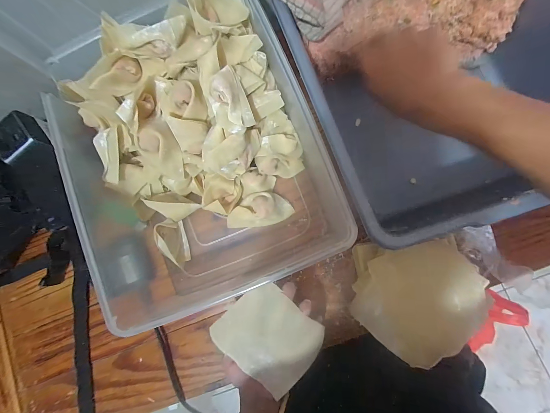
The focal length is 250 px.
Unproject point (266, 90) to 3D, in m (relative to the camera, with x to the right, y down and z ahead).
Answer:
(-0.012, -0.160, 0.343)

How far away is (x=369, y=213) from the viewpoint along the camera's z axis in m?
0.25

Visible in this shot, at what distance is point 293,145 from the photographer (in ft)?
1.20

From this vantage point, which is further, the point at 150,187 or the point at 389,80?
the point at 150,187

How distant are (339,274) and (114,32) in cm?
42.9

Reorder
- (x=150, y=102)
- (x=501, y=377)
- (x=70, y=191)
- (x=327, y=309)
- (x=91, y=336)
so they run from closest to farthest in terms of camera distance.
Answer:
(x=70, y=191) → (x=150, y=102) → (x=327, y=309) → (x=91, y=336) → (x=501, y=377)

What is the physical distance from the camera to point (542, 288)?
0.89 metres

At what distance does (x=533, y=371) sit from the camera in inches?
33.86

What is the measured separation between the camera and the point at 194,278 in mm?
395

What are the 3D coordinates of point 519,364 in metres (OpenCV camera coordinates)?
(0.846, 0.548, 0.864)

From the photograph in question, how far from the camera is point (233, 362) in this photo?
1.030 feet

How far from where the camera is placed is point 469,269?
0.951 feet

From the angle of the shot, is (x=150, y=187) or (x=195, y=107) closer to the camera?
(x=195, y=107)

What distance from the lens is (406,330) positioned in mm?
290

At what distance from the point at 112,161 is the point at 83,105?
0.230 feet

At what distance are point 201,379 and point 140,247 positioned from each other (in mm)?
228

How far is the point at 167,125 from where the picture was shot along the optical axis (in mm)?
320

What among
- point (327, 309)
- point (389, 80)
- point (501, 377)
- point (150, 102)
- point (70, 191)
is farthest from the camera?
point (501, 377)

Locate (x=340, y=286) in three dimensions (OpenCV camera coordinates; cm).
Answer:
(9.5, 11.7, 36.3)

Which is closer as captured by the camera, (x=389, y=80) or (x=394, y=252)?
(x=389, y=80)

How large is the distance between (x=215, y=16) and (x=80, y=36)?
0.17 m

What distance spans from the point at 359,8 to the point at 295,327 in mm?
405

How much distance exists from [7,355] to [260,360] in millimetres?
486
